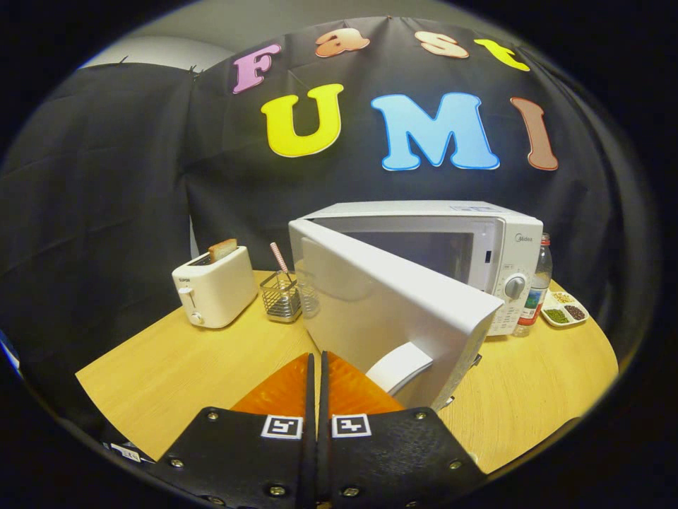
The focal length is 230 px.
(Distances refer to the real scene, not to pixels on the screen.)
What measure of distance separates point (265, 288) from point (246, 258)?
134 millimetres

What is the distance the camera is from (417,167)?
591 mm

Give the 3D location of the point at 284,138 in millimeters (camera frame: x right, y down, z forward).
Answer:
(-176, -455, 677)

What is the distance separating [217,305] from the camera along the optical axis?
43.9cm

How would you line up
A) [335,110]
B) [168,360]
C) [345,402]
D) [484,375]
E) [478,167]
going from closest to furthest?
[345,402] < [484,375] < [168,360] < [478,167] < [335,110]

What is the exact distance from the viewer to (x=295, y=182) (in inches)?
28.04

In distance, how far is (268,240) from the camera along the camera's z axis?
0.806 m

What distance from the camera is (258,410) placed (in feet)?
0.233

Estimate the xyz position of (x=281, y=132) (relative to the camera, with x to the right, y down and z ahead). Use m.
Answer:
(-0.186, -0.483, 0.673)

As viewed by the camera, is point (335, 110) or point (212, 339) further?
point (335, 110)

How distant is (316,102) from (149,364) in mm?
963

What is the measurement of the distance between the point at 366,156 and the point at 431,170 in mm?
194

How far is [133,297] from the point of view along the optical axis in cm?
60.2

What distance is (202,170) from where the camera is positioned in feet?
2.563

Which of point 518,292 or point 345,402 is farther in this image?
point 518,292

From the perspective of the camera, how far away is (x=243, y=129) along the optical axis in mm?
699

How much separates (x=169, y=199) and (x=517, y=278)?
1.126 metres
